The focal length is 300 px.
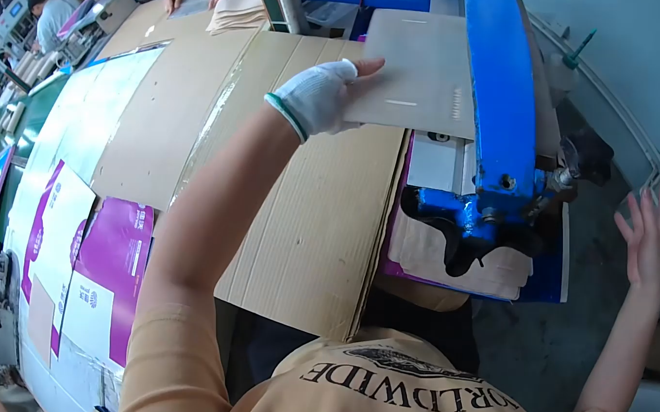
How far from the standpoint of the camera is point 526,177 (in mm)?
167

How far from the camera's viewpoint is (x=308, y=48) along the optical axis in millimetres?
572

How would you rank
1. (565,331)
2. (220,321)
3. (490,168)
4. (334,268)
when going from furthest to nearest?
(565,331), (220,321), (334,268), (490,168)

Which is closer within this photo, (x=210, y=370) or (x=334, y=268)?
(x=210, y=370)

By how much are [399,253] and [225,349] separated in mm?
465

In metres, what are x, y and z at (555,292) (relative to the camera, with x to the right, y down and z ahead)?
(0.404, 0.152, 0.411)

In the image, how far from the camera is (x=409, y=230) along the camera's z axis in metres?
0.43

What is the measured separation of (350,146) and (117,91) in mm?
761

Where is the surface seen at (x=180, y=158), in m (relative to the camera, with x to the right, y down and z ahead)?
(-0.305, -0.098, 0.551)

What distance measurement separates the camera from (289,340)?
0.47 meters

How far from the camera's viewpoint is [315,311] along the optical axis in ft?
1.34

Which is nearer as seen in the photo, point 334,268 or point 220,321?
point 334,268

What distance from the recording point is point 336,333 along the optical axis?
39.4 centimetres

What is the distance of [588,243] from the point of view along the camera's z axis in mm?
1141

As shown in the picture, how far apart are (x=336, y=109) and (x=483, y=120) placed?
0.492ft

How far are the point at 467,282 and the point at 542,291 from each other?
6.89 inches

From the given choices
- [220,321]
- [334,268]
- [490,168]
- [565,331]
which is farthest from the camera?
[565,331]

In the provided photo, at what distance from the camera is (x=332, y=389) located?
7.11 inches

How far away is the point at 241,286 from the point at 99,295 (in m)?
0.37

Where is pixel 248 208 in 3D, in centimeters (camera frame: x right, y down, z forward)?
(-7.7, 0.2, 27.6)

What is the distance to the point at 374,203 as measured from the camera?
1.458 ft

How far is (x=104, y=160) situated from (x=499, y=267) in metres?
0.89

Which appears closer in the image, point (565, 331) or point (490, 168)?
point (490, 168)
